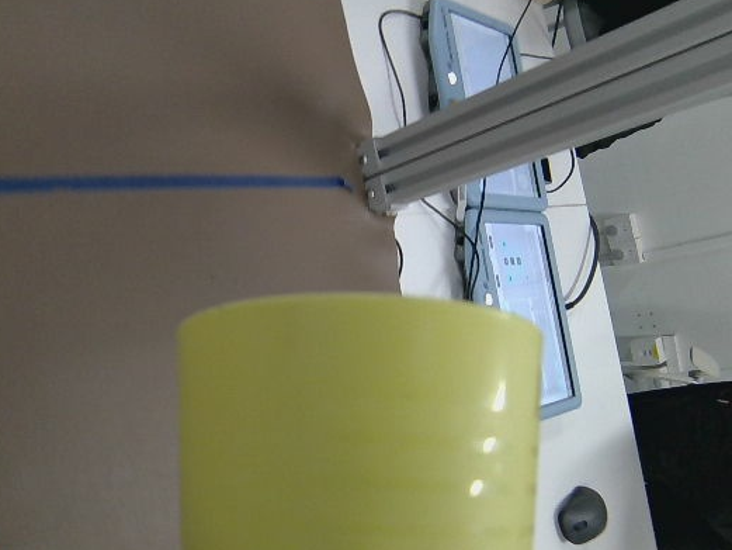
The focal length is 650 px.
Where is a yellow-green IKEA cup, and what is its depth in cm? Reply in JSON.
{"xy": [361, 428], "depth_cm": 10.5}
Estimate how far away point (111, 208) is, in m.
0.434
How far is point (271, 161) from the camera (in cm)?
53.4
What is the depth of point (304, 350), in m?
0.106
